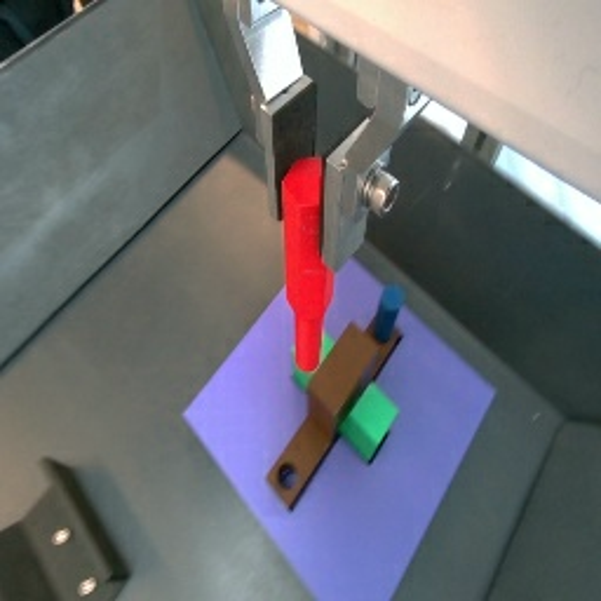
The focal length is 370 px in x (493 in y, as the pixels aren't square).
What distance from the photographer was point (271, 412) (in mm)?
376

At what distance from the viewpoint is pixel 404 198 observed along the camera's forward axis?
0.440 metres

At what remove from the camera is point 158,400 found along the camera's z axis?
44.0 centimetres

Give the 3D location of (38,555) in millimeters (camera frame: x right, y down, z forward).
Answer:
(-264, 198, 375)

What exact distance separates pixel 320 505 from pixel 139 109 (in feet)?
1.519

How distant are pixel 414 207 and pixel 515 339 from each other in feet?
0.524

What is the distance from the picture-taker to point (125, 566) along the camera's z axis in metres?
0.369

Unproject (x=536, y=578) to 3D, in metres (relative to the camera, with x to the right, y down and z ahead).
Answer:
(0.221, 0.191, 0.331)

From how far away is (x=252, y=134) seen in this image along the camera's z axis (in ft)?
1.942

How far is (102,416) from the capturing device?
0.434 metres

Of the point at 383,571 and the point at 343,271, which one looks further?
the point at 343,271

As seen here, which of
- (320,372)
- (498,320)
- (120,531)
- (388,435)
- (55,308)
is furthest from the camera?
(55,308)

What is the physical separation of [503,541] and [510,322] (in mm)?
173

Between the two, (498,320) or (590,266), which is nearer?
(590,266)

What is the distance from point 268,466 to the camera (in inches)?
14.03

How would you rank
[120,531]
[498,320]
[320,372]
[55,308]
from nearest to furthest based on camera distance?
[320,372] < [120,531] < [498,320] < [55,308]

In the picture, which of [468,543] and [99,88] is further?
[99,88]

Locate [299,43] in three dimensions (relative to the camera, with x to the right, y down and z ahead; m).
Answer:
(0.007, -0.241, 0.455)

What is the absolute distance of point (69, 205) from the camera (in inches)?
19.02

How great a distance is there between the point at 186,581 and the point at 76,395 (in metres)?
0.215

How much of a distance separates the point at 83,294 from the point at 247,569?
0.344 m

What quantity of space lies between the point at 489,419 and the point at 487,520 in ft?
0.272

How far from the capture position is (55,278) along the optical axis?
479 millimetres
